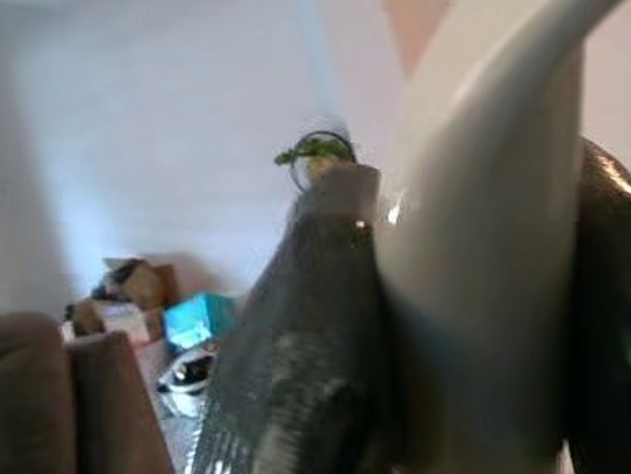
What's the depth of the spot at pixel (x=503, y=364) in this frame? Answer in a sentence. The camera is separated from the spot at pixel (x=503, y=364) by 6.6 centimeters.
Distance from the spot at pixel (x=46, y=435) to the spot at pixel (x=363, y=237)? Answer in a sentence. The Euclidean distance from the spot at pixel (x=363, y=237) to the spot at pixel (x=46, y=435) measures 104.0 centimeters.
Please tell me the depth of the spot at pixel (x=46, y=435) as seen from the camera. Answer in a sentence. The distance between the lens and the spot at pixel (x=46, y=435) is 99.6 centimeters.
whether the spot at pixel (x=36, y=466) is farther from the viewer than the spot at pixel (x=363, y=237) Yes.
